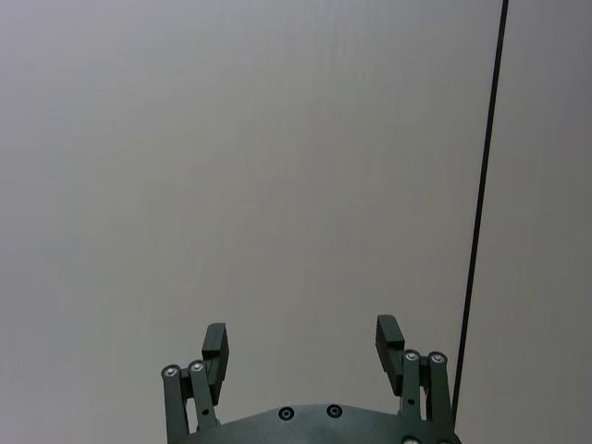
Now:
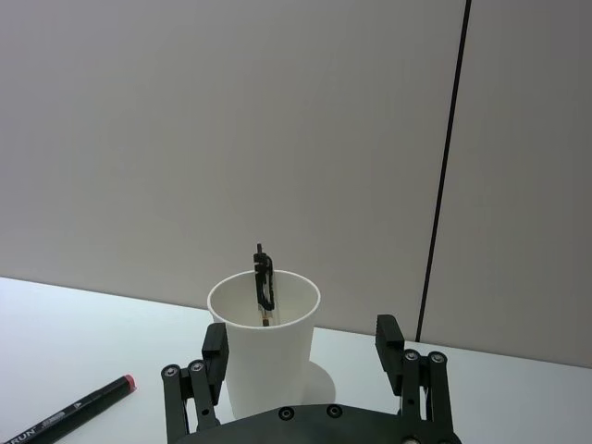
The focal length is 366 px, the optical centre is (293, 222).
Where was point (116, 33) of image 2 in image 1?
[106, 164]
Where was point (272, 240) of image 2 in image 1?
hidden
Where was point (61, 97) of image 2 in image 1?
[27, 221]
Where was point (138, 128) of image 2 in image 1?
[107, 266]
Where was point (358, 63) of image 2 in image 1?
[375, 229]
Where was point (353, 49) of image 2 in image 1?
[370, 213]
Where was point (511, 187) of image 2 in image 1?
[566, 399]
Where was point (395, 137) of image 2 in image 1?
[415, 318]
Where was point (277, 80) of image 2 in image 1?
[278, 236]
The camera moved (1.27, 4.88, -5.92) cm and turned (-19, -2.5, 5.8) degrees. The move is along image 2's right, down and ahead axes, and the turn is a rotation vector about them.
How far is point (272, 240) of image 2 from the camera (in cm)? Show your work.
Match in image 1: hidden, so can't triangulate
Estimated depth ≈ 41.2 cm
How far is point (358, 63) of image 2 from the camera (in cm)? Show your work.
Match in image 1: (375, 229)
Lens distortion: small
Without the rotation = (375, 229) rotated by (19, 2.5, -5.8) degrees = (391, 93)
Shift in x = 391 - 358 = 33 px
Pixels from centre = 391 - 293 = 98 px
Depth = (focal length * move right - pixels from centre * move ahead) / shift = (366 * 1.27 - 98 * (-5.92)) / 33 = (464.82 - (-580.16)) / 33 = 1044.98 / 33 = 31.7 cm
